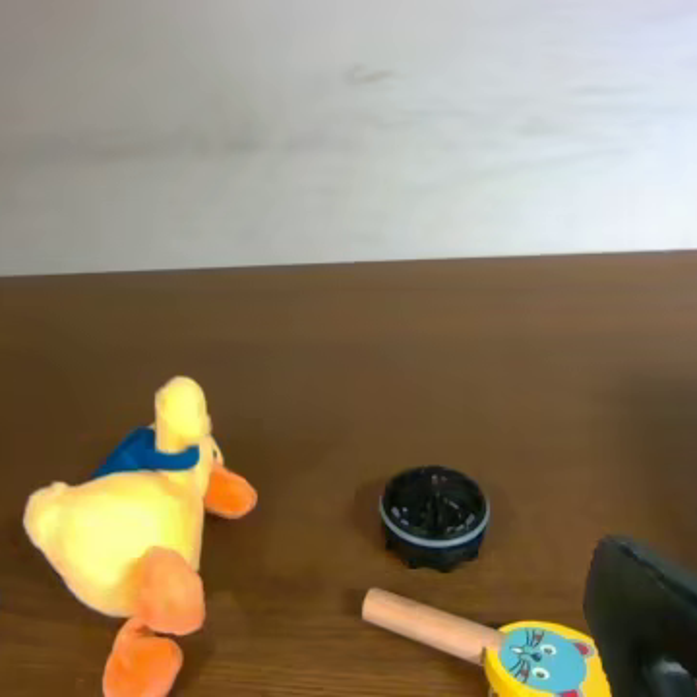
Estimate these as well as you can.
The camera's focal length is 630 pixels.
To set a block down between the yellow plush duck and the wooden handle in the image, which side of the yellow plush duck should it go on, right or left?
=> right
If this image were displayed normally, would the yellow plush duck show up on the right or left half?
=> left
With respect to the wooden handle, does a leftward slide of the gripper in the camera image move it away from it or toward it?
=> away from it
